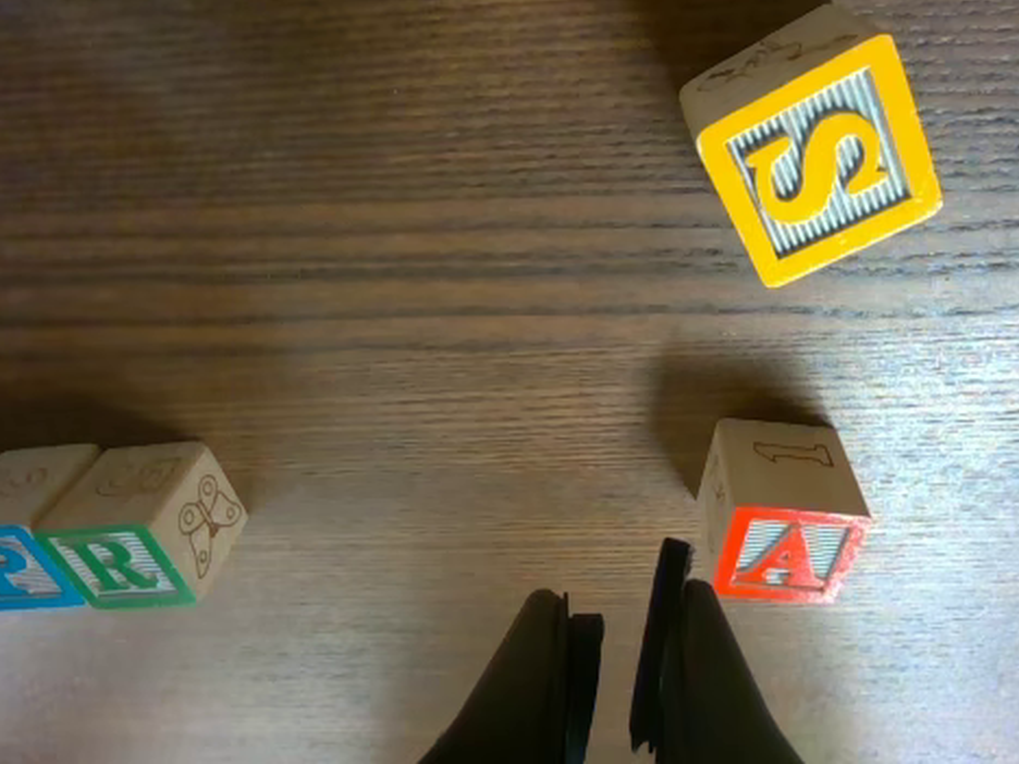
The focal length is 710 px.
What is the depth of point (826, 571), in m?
0.159
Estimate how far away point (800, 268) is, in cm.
11.7
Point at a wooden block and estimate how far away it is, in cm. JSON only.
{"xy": [140, 527], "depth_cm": 16.3}
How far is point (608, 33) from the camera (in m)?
0.127
